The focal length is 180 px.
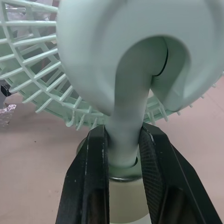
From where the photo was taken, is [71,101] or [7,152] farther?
[7,152]

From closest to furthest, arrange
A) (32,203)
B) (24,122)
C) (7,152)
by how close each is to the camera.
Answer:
(32,203) < (7,152) < (24,122)

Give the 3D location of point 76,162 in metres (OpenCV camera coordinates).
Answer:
(-0.013, 0.019, 0.068)

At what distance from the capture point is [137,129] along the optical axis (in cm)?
8.5

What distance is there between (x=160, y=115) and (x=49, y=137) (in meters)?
0.177

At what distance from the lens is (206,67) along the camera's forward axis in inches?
2.25

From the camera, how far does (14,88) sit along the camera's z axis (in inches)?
3.28

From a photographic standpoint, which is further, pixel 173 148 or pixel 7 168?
pixel 7 168

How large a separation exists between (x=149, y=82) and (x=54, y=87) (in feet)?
0.154

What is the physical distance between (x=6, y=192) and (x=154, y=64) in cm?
19.5

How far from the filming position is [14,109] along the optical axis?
0.289m

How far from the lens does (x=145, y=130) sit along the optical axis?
8.1 centimetres

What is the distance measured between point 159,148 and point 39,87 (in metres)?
0.059

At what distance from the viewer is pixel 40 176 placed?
0.646 ft

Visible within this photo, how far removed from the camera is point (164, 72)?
6.3 cm

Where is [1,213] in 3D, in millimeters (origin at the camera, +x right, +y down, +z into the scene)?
(-102, 94, 164)

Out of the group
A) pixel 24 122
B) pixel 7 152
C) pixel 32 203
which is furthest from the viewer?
pixel 24 122

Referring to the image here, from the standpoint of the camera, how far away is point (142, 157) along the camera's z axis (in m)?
0.084

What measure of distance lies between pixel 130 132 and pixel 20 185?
0.161 metres

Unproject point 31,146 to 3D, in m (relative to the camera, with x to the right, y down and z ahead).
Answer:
(-0.102, 0.044, 0.230)

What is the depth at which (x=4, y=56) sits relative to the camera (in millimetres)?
78

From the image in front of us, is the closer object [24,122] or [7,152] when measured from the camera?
[7,152]

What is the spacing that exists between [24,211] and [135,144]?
5.59 inches
